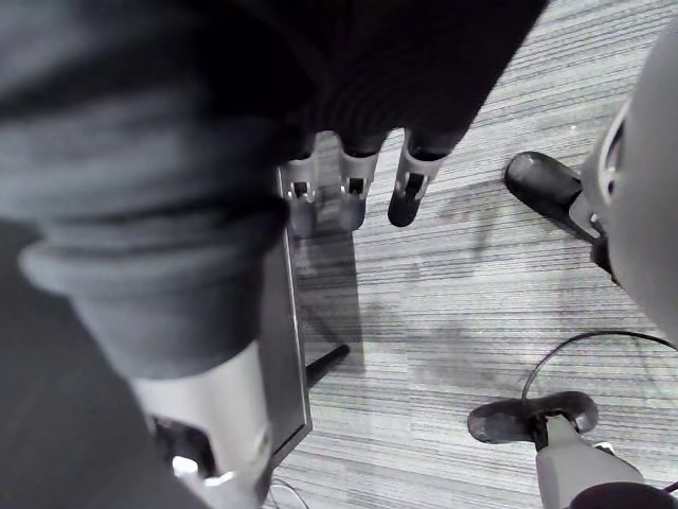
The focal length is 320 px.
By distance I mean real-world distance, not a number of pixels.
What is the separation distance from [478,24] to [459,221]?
1.798 feet

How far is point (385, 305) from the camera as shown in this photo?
64.0 centimetres

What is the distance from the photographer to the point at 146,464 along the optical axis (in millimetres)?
252

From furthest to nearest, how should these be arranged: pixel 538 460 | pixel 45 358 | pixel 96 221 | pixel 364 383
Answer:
pixel 364 383 → pixel 538 460 → pixel 45 358 → pixel 96 221

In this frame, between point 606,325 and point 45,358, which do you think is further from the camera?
point 606,325

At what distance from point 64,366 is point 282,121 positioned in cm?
24.3

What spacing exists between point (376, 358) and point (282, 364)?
11.51 inches

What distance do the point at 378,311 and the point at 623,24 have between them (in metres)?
0.57

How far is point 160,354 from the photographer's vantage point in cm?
6.0

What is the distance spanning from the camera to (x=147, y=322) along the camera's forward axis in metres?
0.06

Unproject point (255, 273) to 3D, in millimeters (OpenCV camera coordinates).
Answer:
(-15, 1, 66)

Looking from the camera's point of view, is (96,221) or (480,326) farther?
(480,326)

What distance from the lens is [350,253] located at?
0.66 meters

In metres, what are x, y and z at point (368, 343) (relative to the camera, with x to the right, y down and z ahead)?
(0.079, 0.160, 0.669)

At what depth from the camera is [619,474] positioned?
309 mm

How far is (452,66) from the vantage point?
0.06 metres

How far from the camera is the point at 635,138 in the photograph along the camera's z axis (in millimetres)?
151

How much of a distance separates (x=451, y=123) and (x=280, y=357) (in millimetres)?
389

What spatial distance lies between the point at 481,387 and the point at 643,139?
1.779 feet

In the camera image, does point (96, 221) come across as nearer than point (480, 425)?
Yes

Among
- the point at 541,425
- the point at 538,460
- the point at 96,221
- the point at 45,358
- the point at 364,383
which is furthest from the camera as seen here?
the point at 364,383

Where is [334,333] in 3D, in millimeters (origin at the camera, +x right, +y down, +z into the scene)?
(9, 147, 701)

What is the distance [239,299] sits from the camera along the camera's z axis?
0.07m
